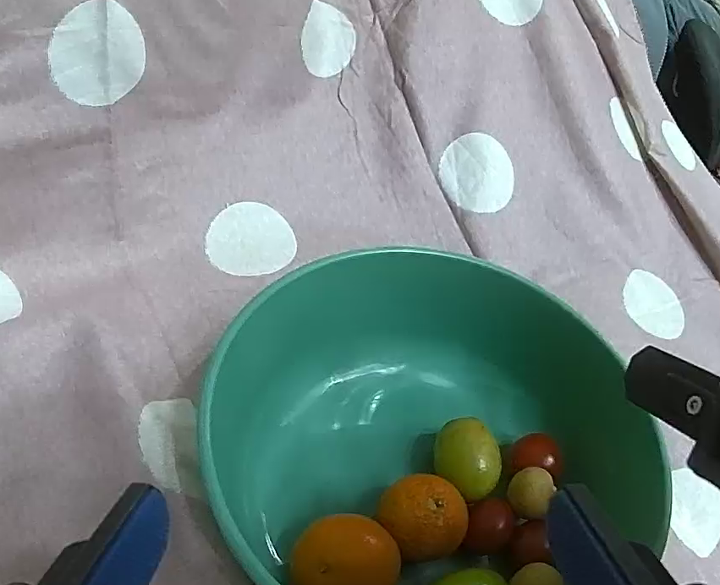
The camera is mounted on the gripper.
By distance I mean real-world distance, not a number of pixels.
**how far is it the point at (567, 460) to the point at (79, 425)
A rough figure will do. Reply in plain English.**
Somewhere around 25cm.

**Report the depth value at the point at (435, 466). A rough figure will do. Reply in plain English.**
Approximately 24cm.

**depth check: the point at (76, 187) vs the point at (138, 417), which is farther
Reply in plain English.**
I think the point at (76, 187).

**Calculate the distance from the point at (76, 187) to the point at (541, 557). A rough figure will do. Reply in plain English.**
Estimated: 34cm.

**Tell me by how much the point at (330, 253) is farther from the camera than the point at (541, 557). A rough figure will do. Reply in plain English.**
Looks like 17cm.

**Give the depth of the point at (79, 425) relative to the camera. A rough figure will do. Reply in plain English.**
Its depth is about 22cm.

